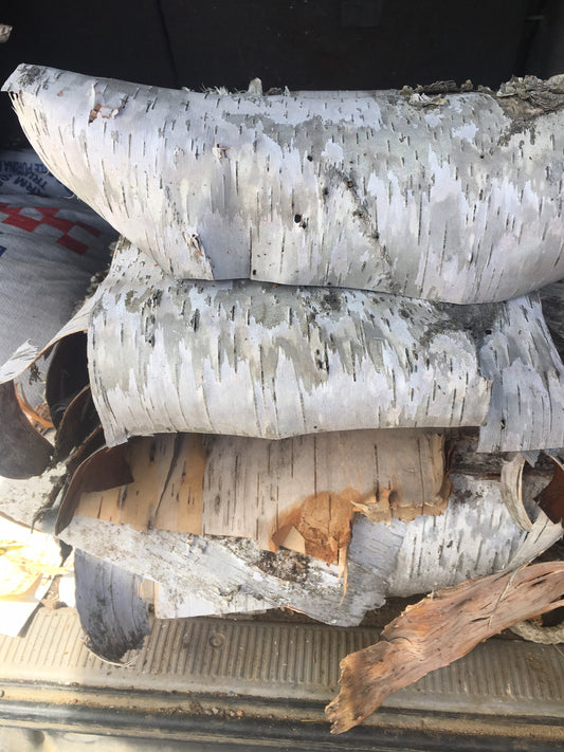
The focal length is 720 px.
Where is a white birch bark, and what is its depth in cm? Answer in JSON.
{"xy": [315, 582], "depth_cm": 74.2}
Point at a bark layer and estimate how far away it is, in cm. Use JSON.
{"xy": [272, 356], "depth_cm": 57.0}
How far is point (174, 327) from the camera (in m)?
0.58
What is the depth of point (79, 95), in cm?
55.6
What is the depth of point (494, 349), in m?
0.60
